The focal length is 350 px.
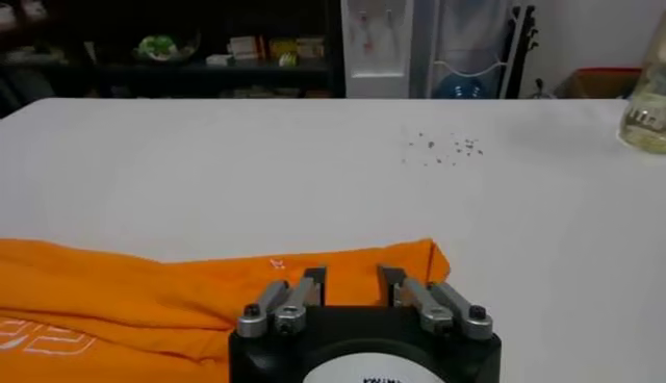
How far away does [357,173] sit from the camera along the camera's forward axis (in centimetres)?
47.1

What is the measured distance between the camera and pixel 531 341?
279 mm

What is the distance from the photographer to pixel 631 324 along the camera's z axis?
0.929 ft

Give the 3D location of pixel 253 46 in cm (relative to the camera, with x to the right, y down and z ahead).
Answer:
(-44.6, -79.6, 183.5)

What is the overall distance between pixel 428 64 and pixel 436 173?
60.68 inches

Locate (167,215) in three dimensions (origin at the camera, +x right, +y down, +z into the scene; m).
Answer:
(-0.215, 0.026, 0.434)

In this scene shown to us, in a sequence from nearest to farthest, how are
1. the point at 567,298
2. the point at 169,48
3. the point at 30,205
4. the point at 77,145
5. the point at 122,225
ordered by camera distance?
the point at 567,298, the point at 122,225, the point at 30,205, the point at 77,145, the point at 169,48

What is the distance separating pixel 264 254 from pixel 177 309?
0.10m

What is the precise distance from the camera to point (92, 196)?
0.48 metres

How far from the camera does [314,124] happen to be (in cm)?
58.3

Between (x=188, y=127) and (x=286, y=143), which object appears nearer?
(x=286, y=143)

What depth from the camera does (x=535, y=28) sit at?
5.328 ft

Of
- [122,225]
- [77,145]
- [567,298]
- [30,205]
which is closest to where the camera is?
[567,298]

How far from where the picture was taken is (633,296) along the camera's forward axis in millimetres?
301

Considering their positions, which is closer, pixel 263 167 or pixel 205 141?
pixel 263 167

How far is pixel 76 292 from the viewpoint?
0.35 metres

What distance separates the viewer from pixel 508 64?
1.46m

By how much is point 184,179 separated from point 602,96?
198.7 cm

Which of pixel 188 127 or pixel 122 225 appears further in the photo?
pixel 188 127

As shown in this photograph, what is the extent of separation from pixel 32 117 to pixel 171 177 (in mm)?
459

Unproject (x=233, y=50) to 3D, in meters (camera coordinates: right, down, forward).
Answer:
(-0.555, -0.777, 1.842)

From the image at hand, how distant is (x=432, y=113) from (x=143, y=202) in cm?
46.2

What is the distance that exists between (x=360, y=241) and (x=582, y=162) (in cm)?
31.9
